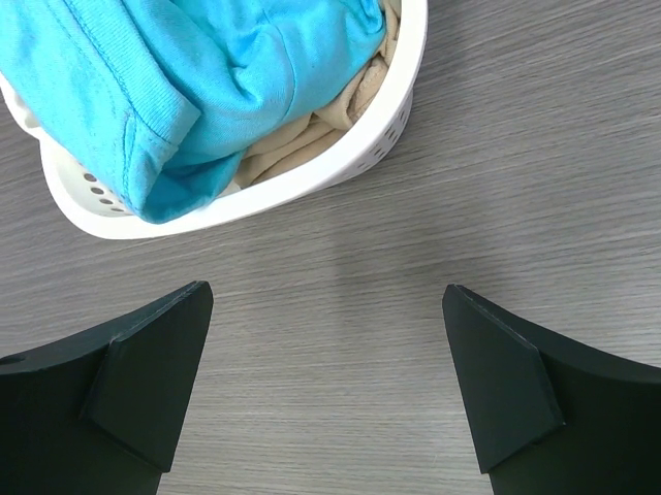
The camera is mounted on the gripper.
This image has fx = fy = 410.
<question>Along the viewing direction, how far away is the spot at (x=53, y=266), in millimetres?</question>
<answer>374 millimetres or so.</answer>
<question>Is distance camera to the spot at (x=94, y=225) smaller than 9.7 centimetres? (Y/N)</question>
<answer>N.</answer>
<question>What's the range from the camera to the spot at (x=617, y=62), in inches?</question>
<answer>Roughly 8.0 inches.</answer>
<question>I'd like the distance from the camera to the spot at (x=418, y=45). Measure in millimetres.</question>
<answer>157 millimetres from the camera.</answer>
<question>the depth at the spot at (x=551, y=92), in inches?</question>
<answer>Roughly 8.4 inches from the viewpoint.</answer>
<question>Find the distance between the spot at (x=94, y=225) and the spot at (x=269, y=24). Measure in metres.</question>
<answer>It comes to 0.150 metres.</answer>
